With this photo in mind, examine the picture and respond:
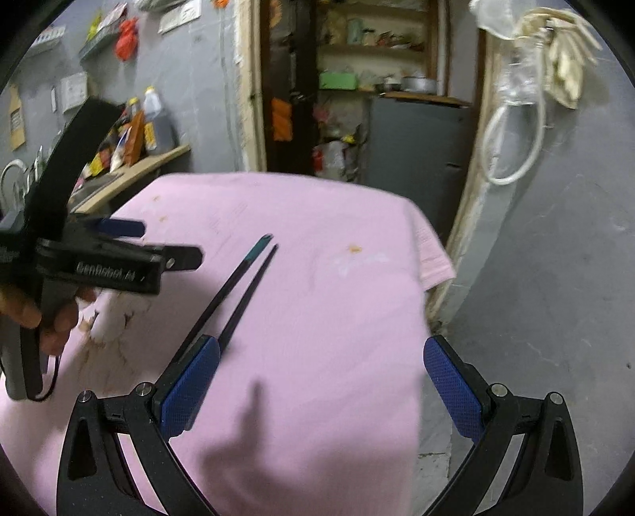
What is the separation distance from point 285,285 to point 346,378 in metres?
0.096

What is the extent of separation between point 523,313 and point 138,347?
0.744 m

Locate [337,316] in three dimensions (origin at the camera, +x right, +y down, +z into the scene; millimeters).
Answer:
(13, 38, 184)

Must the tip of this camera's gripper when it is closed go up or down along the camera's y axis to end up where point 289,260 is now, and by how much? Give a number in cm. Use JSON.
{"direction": "up", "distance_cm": 4.3}

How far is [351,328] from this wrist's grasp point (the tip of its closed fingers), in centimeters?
5.3

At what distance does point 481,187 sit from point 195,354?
78.0 centimetres

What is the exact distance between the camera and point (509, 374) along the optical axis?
0.453m

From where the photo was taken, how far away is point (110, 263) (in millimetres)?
85

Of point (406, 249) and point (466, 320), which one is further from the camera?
point (466, 320)

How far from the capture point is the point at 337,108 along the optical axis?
161.7cm

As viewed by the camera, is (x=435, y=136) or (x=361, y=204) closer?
(x=361, y=204)

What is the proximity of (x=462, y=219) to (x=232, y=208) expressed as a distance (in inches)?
28.04

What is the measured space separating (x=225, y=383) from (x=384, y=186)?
1044 mm

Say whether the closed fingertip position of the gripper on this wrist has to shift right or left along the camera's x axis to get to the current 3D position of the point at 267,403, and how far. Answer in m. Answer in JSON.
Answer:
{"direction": "left", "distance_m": 0.034}

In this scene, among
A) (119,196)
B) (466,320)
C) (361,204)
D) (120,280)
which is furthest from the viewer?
(466,320)

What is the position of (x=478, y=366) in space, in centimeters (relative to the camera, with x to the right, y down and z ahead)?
(52.7, 33.1, 63.6)

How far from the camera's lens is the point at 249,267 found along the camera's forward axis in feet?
0.735

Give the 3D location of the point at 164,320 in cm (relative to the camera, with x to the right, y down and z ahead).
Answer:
(-13.2, 4.6, 17.5)

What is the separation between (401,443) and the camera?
0.361ft

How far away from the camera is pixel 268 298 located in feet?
0.647

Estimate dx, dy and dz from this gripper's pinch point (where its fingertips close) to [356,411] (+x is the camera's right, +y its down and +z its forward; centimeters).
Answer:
(2.1, 4.9, -0.3)

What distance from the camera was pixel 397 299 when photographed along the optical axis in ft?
0.647

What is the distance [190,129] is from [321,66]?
4.595 ft

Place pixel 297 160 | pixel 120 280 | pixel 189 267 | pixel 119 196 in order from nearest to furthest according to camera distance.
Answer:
1. pixel 120 280
2. pixel 189 267
3. pixel 119 196
4. pixel 297 160

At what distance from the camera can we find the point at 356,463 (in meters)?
0.102

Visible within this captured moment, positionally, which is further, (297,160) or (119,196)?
(297,160)

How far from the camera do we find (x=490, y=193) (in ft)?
1.899
